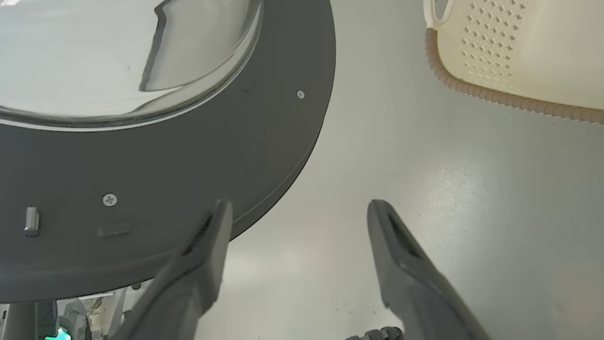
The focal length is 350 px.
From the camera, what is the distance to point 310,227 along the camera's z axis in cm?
73.9

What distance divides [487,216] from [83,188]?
18.28 inches

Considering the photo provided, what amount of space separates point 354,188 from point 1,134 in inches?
21.75

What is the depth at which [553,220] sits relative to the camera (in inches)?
15.83

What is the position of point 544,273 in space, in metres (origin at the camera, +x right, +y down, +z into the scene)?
(0.282, 0.121, 0.404)

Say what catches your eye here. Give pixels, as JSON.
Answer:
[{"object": "basket", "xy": [540, 98]}]

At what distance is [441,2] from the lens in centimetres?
37.9

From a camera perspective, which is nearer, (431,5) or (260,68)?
(260,68)

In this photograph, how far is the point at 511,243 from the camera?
17.14 inches

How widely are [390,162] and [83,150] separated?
0.492 metres

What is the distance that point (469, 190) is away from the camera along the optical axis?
1.590 ft

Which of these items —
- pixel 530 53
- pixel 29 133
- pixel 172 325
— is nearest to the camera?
pixel 172 325

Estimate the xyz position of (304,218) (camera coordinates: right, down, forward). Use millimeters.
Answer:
(2, 108, 760)

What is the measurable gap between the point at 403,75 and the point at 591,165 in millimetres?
299

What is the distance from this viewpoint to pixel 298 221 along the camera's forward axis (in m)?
0.777

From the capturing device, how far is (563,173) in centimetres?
40.0

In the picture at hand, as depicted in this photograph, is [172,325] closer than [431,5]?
Yes

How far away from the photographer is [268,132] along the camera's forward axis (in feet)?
0.838
